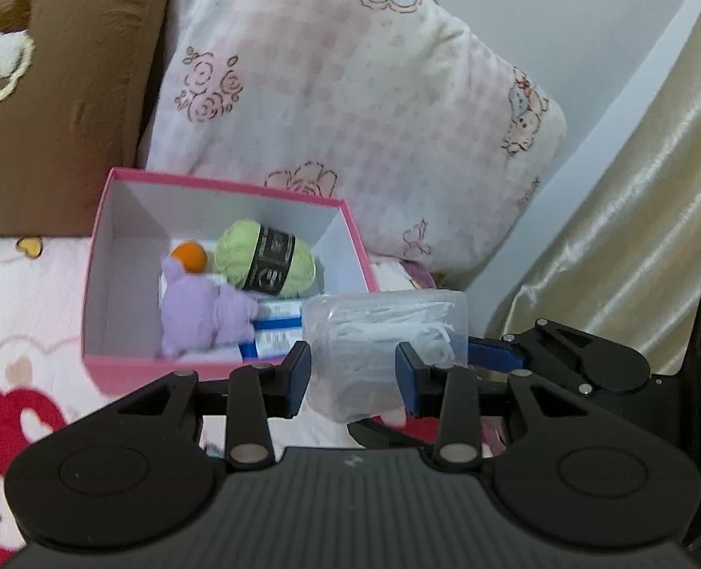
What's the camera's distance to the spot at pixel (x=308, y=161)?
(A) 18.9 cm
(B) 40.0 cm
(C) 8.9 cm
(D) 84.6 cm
B

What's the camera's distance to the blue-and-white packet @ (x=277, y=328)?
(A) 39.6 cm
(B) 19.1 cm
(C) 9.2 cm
A

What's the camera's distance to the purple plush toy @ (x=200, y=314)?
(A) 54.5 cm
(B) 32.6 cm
B

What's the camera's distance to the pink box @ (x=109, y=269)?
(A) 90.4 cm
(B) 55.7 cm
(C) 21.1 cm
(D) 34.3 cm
D

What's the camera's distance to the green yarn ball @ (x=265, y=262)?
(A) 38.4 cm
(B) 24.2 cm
A

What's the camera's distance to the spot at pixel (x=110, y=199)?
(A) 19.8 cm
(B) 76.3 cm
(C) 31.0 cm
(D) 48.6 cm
C

